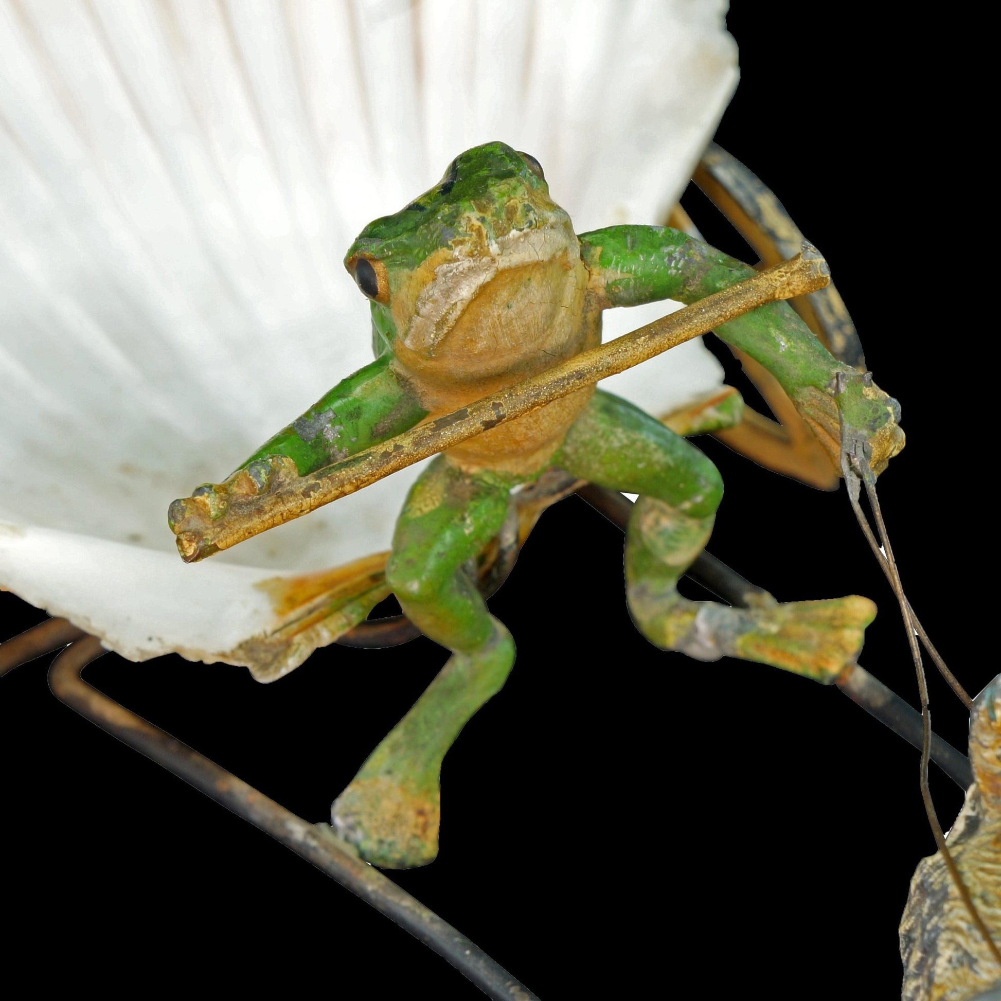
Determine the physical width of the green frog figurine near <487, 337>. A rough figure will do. Approx. 2 in
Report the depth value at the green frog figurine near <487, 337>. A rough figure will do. Approx. 7 in
